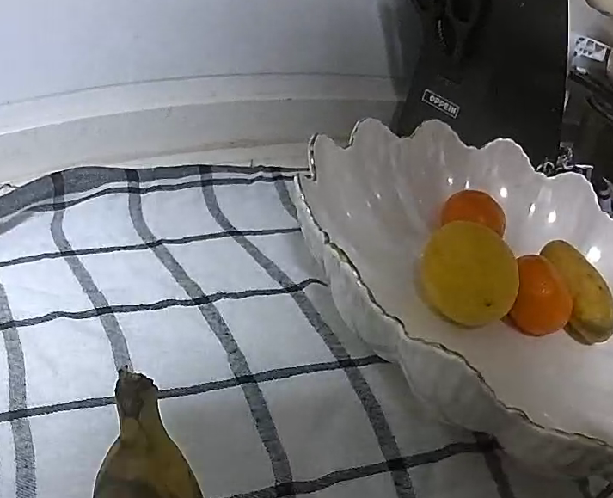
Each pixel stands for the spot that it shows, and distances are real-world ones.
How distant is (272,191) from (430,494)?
0.245m

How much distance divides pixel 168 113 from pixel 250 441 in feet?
0.960

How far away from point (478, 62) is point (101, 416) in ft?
1.281

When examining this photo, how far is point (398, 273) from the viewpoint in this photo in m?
0.325

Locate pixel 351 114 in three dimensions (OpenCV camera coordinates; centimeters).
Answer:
(4.8, -13.0, 50.3)

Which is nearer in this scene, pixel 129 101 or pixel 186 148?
pixel 129 101

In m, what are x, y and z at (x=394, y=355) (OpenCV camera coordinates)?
(0.038, 0.043, 0.221)

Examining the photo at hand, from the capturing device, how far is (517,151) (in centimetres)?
39.6

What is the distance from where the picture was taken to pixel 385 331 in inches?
8.37

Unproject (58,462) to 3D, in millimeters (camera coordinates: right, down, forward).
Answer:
(-101, 86, 188)

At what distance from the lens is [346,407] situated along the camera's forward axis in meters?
0.243

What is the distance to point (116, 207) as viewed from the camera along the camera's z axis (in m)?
0.346

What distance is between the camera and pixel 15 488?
17.3 cm

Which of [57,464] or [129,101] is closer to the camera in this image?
[57,464]

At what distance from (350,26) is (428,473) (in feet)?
1.283

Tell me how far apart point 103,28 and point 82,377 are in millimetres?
277

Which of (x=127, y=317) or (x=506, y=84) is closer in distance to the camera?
(x=127, y=317)

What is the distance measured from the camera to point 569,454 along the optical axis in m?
0.174

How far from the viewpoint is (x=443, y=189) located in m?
0.380

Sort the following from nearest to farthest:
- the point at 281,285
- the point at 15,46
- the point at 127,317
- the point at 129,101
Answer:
the point at 127,317 < the point at 281,285 < the point at 15,46 < the point at 129,101

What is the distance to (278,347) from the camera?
267 millimetres

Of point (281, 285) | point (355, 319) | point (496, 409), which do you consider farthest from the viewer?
point (281, 285)

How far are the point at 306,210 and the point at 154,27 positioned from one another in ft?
0.766
